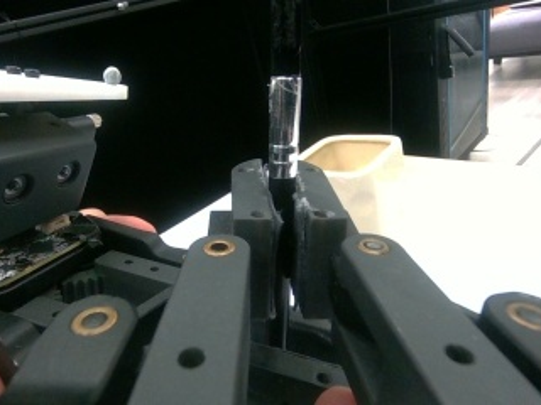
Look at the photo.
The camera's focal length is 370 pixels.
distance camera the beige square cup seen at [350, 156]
0.360 m
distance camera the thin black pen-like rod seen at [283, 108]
0.094 m
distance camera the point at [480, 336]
0.056 m
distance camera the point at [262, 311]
0.087 m
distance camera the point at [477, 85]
1.778 m
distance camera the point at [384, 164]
0.293 m
